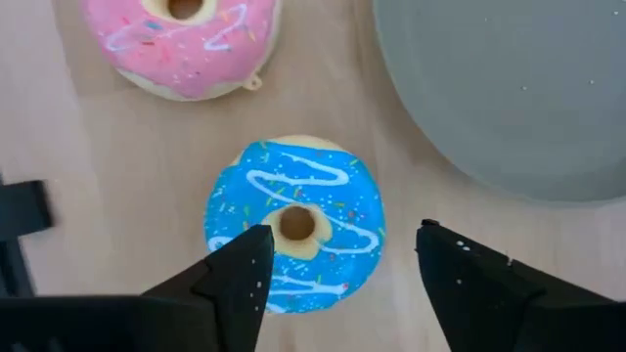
Input: Check whether the pink donut located at (181, 39) sits less than 17 cm away from the jaw tips. Yes or no?
Output: yes
Input: Along the approach direction, how far is the large blue donut located at (295, 225) past the fingertips? Report lengths in centimetres. No need to be exact.
Output: 4 cm
Input: Tell me the sideways offset of the large blue donut located at (295, 225) relative to the end effector. Report lengths in centimetres. No need to be exact.
Output: 2 cm left
